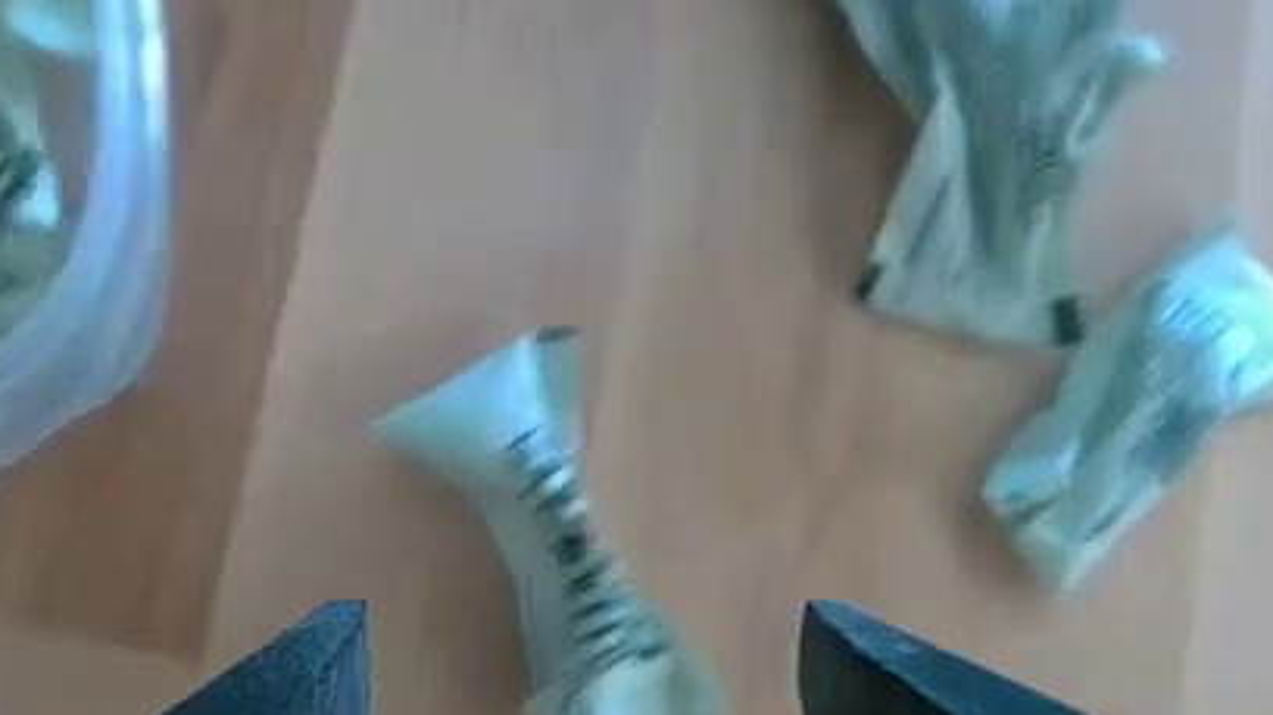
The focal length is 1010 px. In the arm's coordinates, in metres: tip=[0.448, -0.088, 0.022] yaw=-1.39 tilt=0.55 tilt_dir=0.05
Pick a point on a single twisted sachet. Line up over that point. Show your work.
Single twisted sachet: at (563, 588)
Where the gripper would land: (570, 639)
Error right in the image ~ -0.001 m
Error up in the image ~ 0.006 m
Image right, in the arm's axes = (cos(yaw), sin(yaw)) = (cos(-1.39), sin(-1.39)) = (0.180, -0.984)
Image up, in the arm's axes = (-sin(yaw), cos(yaw)) = (0.984, 0.180)
Move = error right * image right + error up * image up = -0.001 * (0.180, -0.984) + 0.006 * (0.984, 0.180) = (0.006, 0.002) m
Goal = tip + move = (0.448, -0.088) + (0.006, 0.002) = (0.454, -0.086) m
Length of the move = sqrt(0.006**2 + 0.002**2) = 0.006 m
Lined up already (within 0.02 m)? 0.006 < 0.02, so yes
